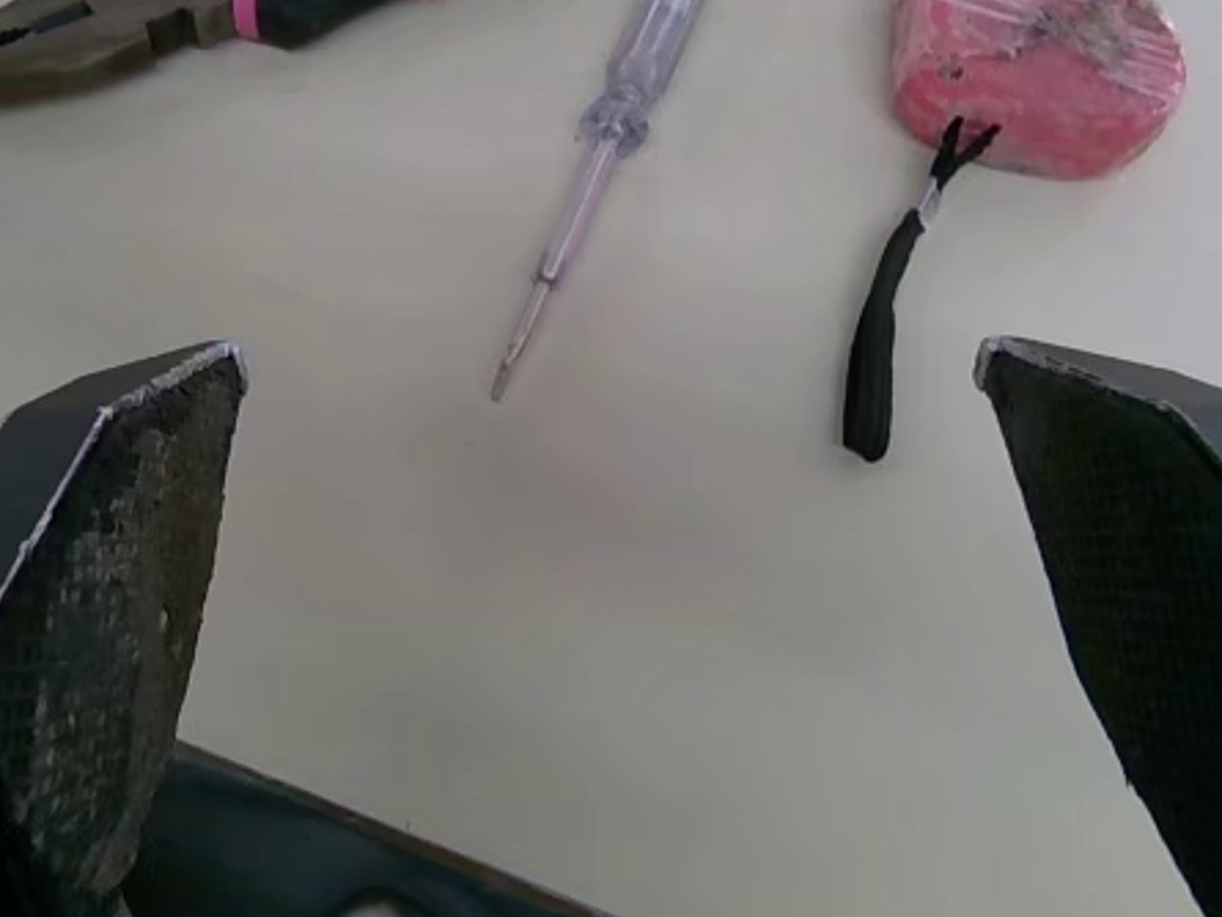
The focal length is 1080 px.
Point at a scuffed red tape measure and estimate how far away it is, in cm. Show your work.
Location: (1022, 39)
Edges: (892, 29), (1182, 95)
Size in the image = √((1182 - 892)² + (95 - 29)²) = 297 px
True size ≈ 5.8 cm
Depth = focal length · true size / size in the image = 1080 · 5.8 / 297 = 21.1 cm
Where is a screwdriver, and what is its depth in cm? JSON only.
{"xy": [613, 122], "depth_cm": 21.2}
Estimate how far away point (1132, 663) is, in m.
0.08
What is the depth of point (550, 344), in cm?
18.0
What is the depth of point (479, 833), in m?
0.14
